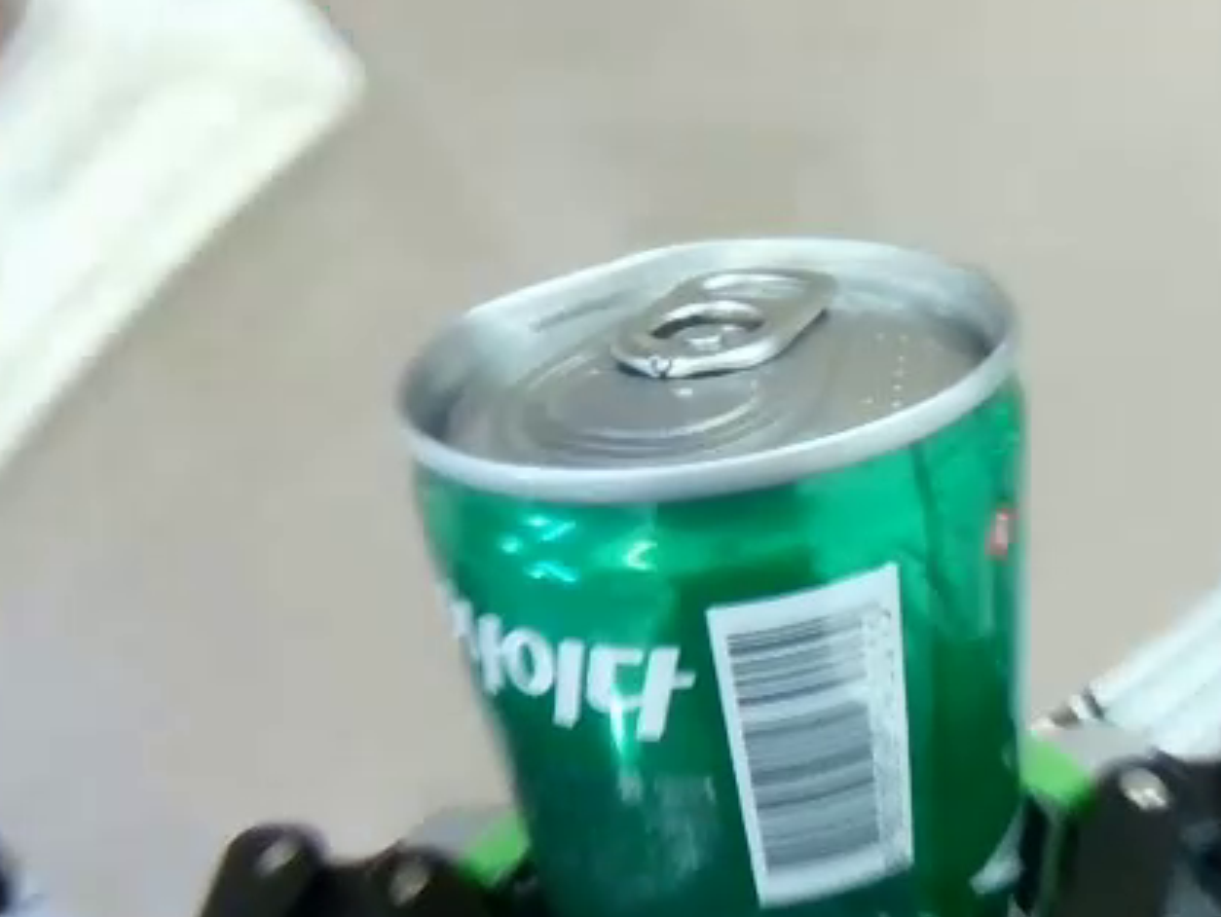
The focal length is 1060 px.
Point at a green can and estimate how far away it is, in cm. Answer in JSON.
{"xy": [734, 696], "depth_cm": 8.8}
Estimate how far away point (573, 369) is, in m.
0.105
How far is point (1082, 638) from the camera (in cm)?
39.4
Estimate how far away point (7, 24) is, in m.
0.328
